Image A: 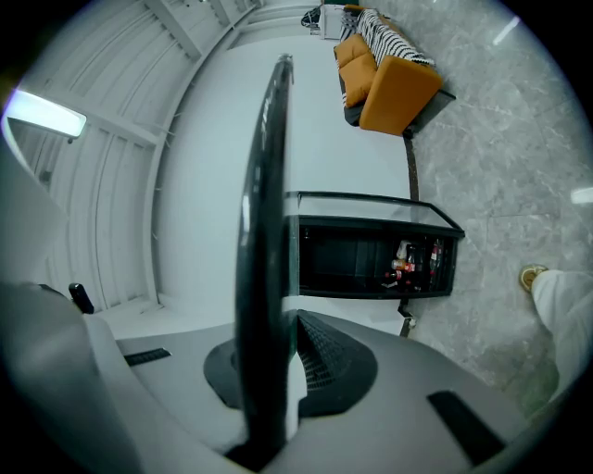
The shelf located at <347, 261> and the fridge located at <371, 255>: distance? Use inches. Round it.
7
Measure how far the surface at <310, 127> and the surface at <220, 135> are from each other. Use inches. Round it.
36
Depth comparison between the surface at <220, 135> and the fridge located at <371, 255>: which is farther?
surface at <220, 135>
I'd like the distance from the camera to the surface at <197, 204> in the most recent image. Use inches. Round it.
47
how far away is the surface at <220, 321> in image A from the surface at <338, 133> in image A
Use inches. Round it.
82
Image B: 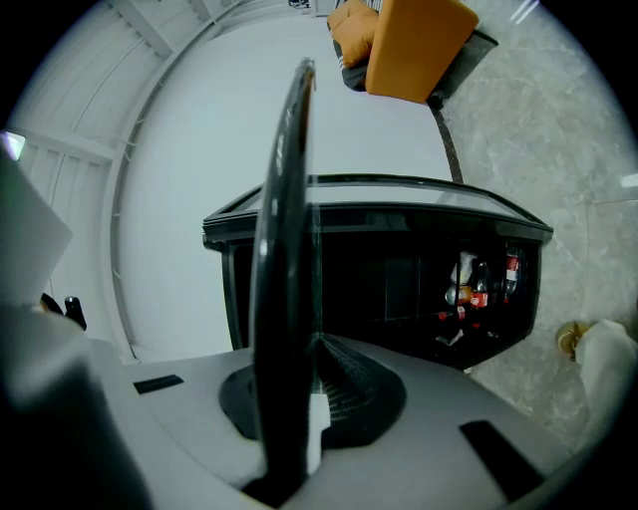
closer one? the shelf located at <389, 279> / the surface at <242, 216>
surface at <242, 216>
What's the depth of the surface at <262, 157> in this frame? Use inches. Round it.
24
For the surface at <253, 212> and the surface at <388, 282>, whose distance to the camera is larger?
surface at <388, 282>
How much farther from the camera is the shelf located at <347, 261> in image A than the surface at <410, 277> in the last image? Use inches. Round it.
16
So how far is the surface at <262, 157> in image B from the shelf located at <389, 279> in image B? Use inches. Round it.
31
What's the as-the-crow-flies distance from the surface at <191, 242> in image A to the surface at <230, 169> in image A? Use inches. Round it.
32
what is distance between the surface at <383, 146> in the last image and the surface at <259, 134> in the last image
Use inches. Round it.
25
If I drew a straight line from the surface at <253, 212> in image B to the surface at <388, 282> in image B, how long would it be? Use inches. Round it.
20
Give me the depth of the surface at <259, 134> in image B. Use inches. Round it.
25
